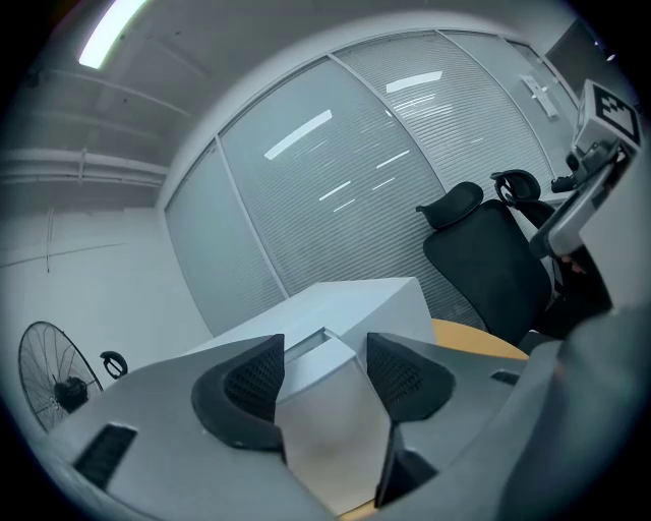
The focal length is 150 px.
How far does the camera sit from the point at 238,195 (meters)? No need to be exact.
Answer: 0.93
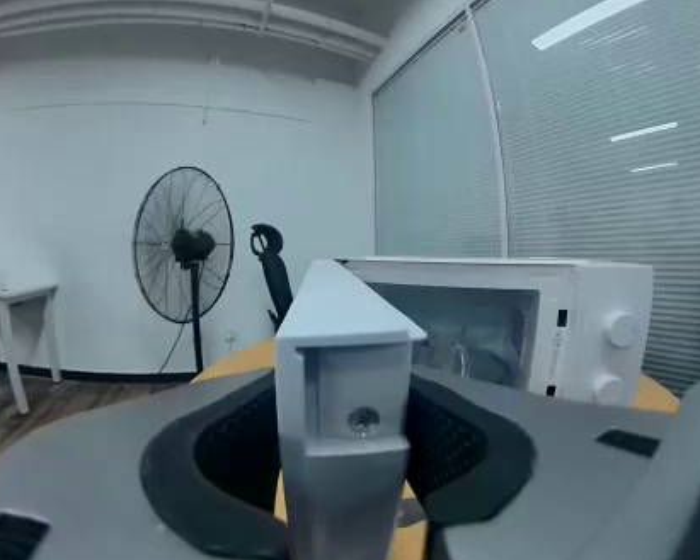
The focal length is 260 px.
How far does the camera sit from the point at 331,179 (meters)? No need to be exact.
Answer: 2.00
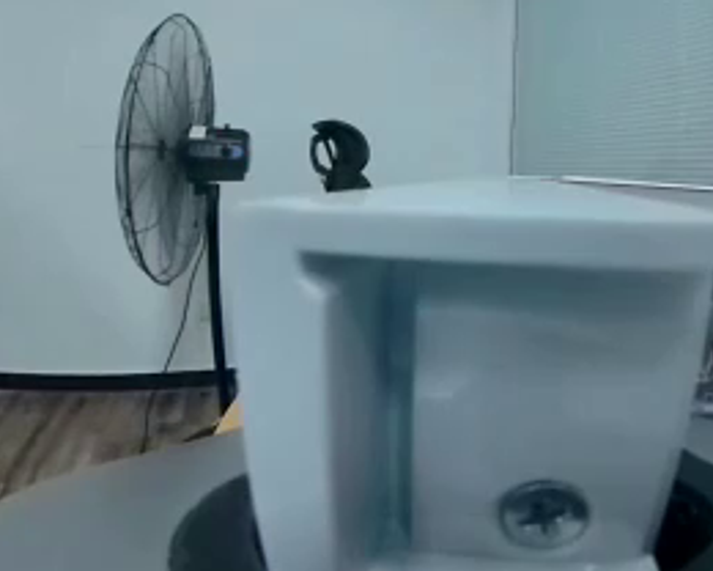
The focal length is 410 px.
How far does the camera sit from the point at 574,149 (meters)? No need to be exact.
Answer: 1.36
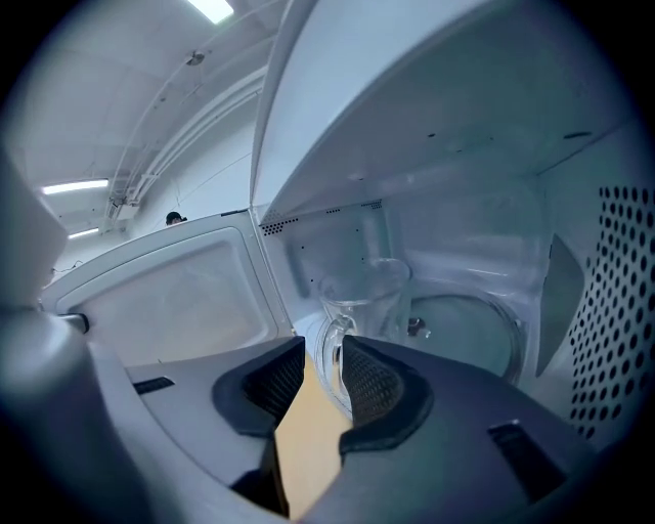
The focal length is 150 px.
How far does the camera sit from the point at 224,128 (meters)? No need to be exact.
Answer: 1.74
